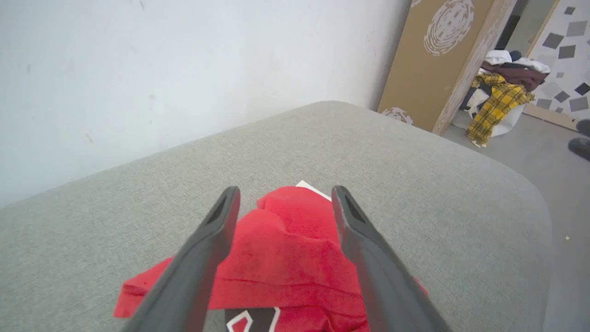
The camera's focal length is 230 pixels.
Query: Work out how far the spot at <185, 217> is from the camera's viewpoint. Answer in m.
Result: 0.240
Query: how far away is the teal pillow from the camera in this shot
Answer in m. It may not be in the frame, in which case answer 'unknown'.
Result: unknown
Query: Please tell me the depth of the spot at <77, 19> as seen from the camera. Answer in m.
Result: 0.313
